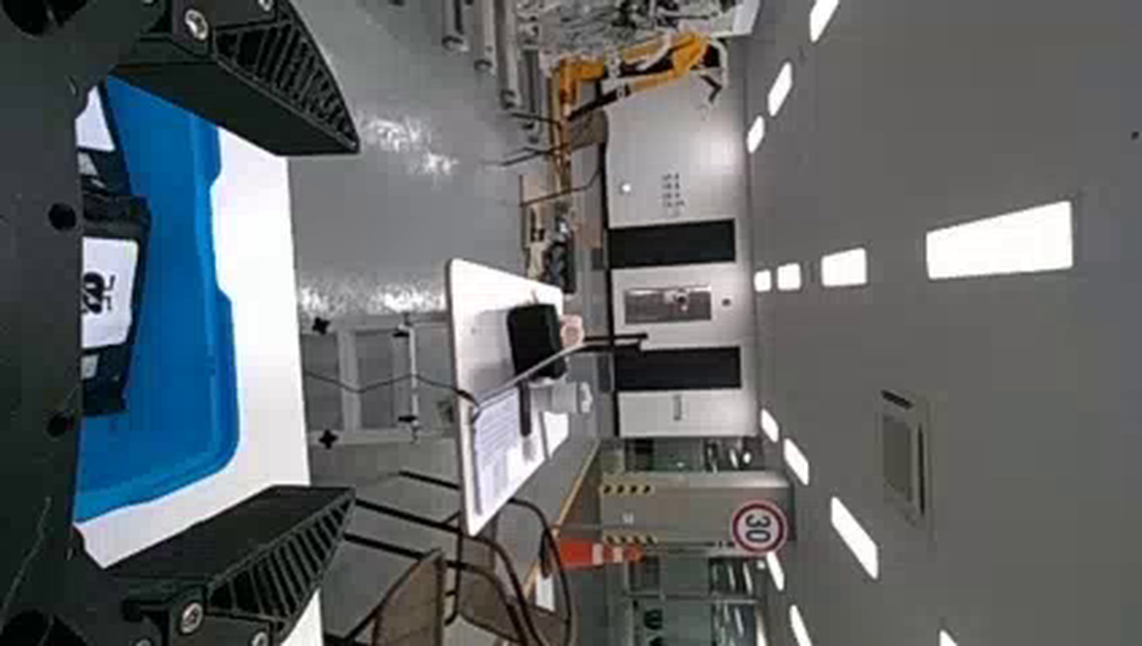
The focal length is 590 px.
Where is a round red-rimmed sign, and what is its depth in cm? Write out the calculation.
Position in the image: (758, 528)
Endpoints: (733, 527), (787, 527)
Span in pixels = 787 - 733 = 54 px
Actual span ~ 43.8 cm
Distance = focal length * actual span / span in pixels = 590 * 43.8 / 54 = 478.6 cm
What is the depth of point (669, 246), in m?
7.959
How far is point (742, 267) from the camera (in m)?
7.887
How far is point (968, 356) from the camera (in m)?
3.084
